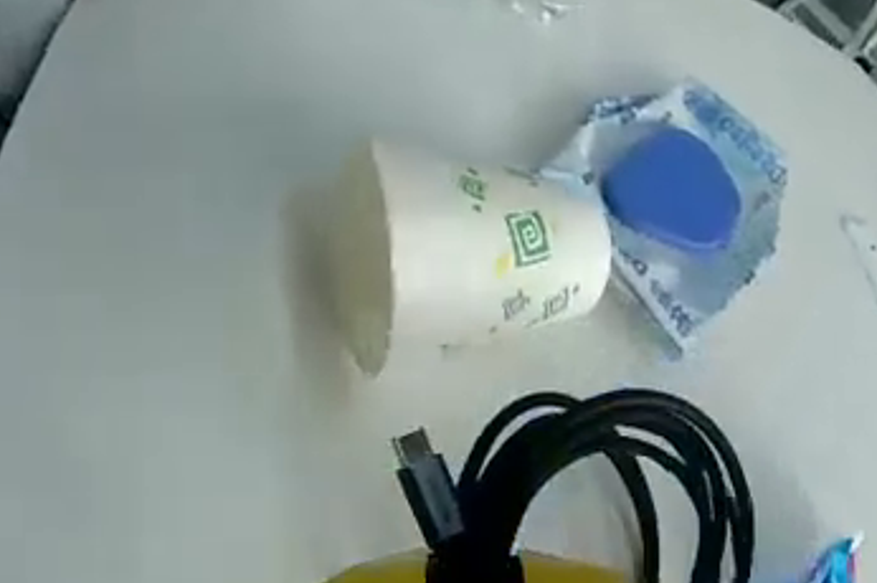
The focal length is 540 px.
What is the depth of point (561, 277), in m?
0.17
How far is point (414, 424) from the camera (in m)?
0.18
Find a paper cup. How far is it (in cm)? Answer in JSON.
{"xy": [452, 257], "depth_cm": 14.4}
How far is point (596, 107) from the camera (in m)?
0.29
